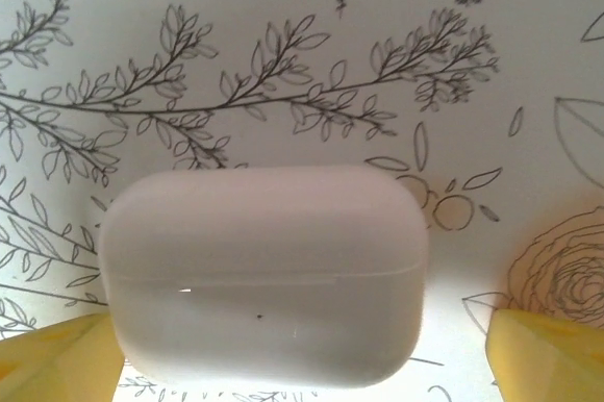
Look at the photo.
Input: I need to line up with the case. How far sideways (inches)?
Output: 0.3 inches to the left
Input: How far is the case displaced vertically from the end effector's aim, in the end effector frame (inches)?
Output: 1.0 inches up
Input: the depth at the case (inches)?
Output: 2.8 inches
